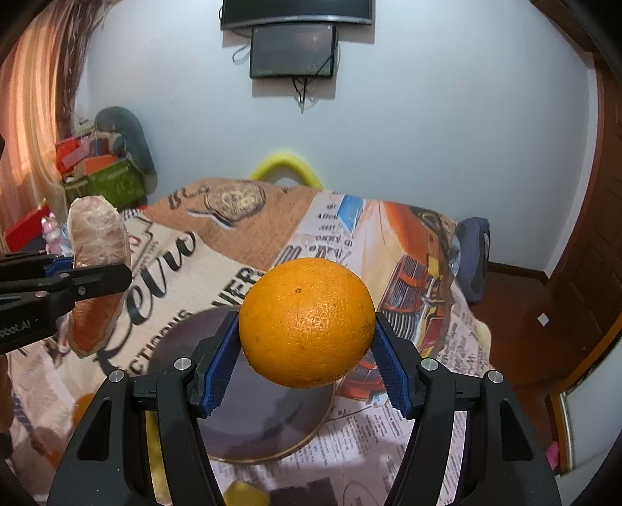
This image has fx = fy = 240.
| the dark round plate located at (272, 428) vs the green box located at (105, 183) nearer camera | The dark round plate |
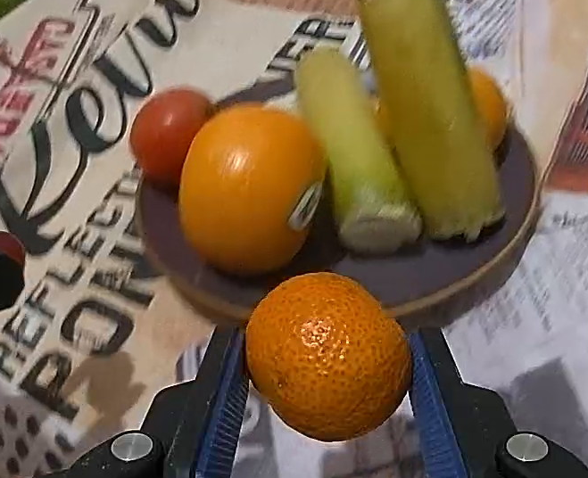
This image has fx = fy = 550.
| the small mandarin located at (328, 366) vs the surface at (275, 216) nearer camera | The small mandarin located at (328, 366) |
